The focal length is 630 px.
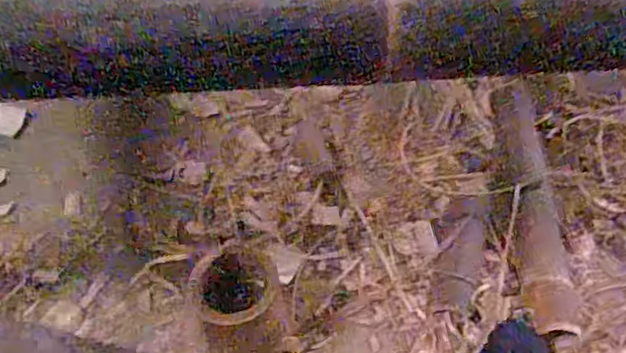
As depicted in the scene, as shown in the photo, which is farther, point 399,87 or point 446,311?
point 399,87

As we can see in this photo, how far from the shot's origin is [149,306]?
2.272 ft

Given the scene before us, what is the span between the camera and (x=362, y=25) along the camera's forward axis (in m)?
0.91

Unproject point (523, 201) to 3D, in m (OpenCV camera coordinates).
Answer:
(0.253, 0.030, 0.754)

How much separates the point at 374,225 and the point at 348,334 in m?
0.14

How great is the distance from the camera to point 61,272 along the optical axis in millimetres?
709

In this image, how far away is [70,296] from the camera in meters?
0.69

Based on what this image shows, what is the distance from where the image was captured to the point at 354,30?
2.978 feet

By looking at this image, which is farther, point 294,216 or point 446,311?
point 294,216

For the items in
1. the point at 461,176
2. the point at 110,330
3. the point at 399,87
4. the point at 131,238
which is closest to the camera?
the point at 110,330

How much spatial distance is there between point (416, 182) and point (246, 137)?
23.6 centimetres

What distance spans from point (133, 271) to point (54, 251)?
0.319 feet

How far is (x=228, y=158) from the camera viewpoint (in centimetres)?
82.4

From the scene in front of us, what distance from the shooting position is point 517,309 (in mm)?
676

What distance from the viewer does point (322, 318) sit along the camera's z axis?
0.69 m

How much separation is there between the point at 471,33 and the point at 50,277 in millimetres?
652

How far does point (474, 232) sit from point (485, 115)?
212 mm

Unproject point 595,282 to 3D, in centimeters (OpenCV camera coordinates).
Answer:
(33.2, 12.4, 74.1)

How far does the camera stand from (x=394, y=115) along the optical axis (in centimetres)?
90.1

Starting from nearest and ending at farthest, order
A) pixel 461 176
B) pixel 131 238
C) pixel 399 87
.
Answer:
1. pixel 131 238
2. pixel 461 176
3. pixel 399 87

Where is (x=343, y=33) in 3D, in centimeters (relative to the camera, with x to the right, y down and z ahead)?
(4.5, -20.7, 91.5)

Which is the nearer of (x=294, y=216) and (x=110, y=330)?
(x=110, y=330)

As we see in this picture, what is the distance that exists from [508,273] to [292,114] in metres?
0.36
